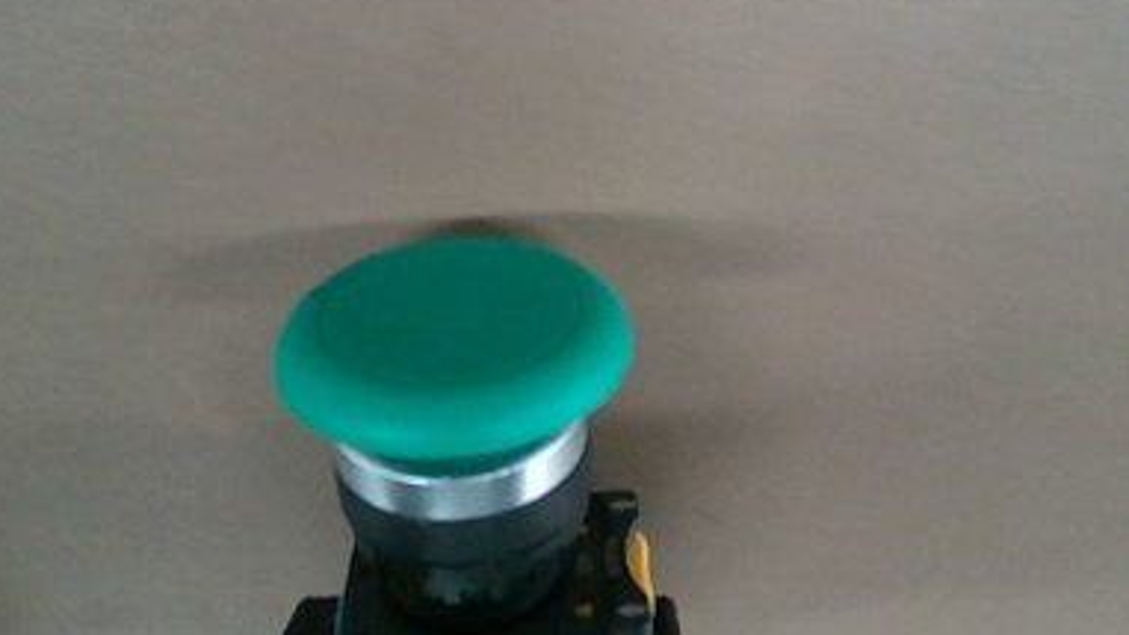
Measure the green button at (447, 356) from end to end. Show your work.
Actual size ≈ 3.8 cm
Opposite edges: (284, 398), (625, 312)
Size in pixels = √((625 - 284)² + (398 - 312)²) = 352 px
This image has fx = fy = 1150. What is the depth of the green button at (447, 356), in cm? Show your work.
Depth = focal length · actual size / size in pixels = 1150 · 3.8 / 352 = 12.4 cm
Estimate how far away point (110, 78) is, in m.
0.136
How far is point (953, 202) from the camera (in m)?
0.147
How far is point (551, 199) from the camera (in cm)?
14.5
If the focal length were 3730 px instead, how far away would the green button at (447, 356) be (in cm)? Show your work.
Depth = focal length · actual size / size in pixels = 3730 · 3.8 / 352 = 40.3 cm
